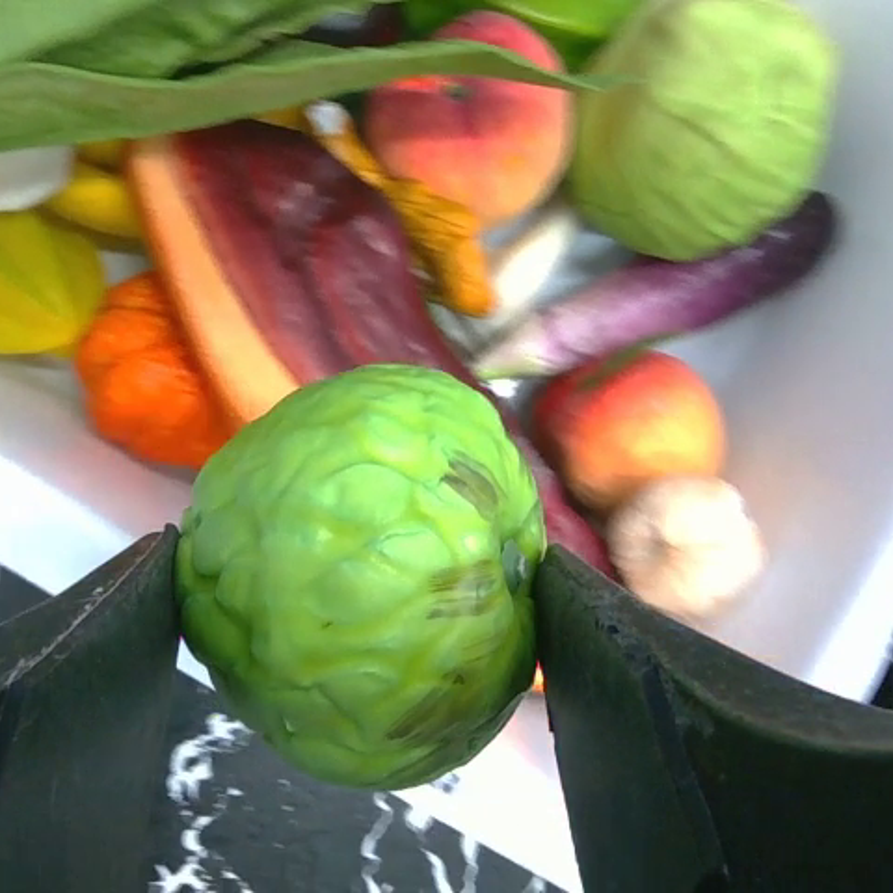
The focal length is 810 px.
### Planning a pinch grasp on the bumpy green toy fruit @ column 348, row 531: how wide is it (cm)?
Around 5.8 cm, I'd say.

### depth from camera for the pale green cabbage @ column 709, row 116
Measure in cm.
Looks like 26.3 cm.

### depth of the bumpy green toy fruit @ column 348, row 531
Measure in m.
Close to 0.116 m.

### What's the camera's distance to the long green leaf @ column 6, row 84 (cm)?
About 20.3 cm.

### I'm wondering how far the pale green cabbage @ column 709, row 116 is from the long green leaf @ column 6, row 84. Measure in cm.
Roughly 21.4 cm.

